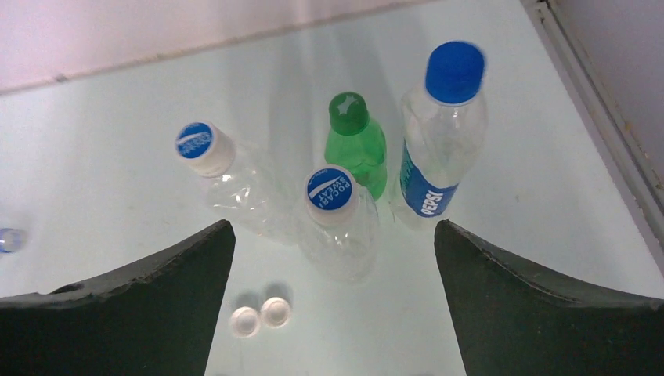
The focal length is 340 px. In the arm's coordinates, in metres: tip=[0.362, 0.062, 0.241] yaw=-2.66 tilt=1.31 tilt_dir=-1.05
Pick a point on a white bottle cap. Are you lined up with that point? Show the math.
White bottle cap: at (330, 189)
Where the gripper would land if lowered straight down: (371, 293)
Offset right in the image ~ -0.008 m
Offset up in the image ~ 0.035 m
Image right, in the arm's axes = (cos(yaw), sin(yaw)) = (cos(-2.66), sin(-2.66)) = (-0.886, -0.463)
Image up, in the arm's axes = (-sin(yaw), cos(yaw)) = (0.463, -0.886)
Move = offset right * image right + offset up * image up = -0.008 * (-0.886, -0.463) + 0.035 * (0.463, -0.886) = (0.023, -0.027) m
New position = tip + move = (0.362, 0.062) + (0.023, -0.027) = (0.385, 0.035) m
Length of the move = sqrt(0.023**2 + (-0.027)**2) = 0.035 m
Lined up (within 0.02 m)? 0.035 >= 0.02, so no
